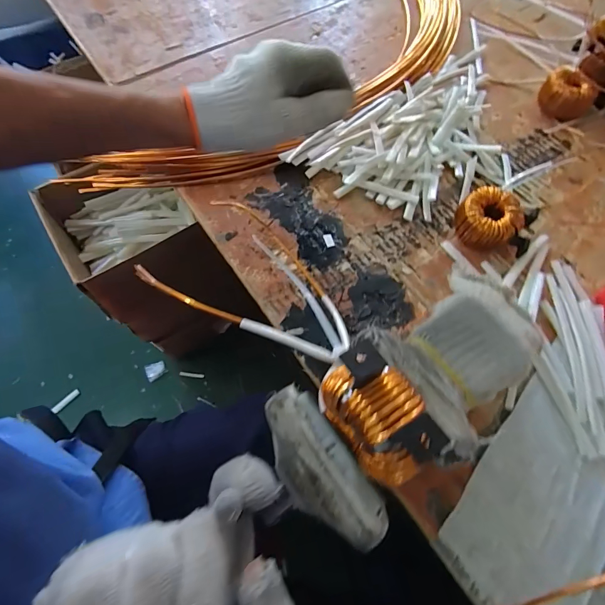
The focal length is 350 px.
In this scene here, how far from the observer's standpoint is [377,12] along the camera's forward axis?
669mm

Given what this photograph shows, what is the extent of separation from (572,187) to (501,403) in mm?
350

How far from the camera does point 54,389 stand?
114.3 cm

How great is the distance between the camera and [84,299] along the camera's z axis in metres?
1.263

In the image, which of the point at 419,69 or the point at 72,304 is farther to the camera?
the point at 72,304

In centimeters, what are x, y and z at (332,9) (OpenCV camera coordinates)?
(5.7, -56.2, 68.0)

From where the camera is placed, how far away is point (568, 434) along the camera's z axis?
0.348m

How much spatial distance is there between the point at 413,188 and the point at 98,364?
1170mm

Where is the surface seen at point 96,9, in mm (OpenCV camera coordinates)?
(-385, -547, 663)

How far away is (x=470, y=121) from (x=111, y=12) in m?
0.686

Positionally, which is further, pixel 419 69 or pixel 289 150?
pixel 419 69

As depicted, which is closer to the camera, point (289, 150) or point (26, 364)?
point (289, 150)

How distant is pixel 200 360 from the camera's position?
1.193 m

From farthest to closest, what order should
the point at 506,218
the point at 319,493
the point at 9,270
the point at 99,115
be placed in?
1. the point at 9,270
2. the point at 506,218
3. the point at 99,115
4. the point at 319,493

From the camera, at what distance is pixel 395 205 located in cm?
46.5

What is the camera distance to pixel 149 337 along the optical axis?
965 mm

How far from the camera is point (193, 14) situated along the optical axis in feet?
2.178

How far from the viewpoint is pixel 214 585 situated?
0.147m

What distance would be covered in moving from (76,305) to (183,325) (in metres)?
0.582

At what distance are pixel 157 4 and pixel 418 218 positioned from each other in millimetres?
668

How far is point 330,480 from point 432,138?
1.534 ft

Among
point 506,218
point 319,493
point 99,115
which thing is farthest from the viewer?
point 506,218

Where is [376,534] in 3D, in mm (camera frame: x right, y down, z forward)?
(43, 137, 210)
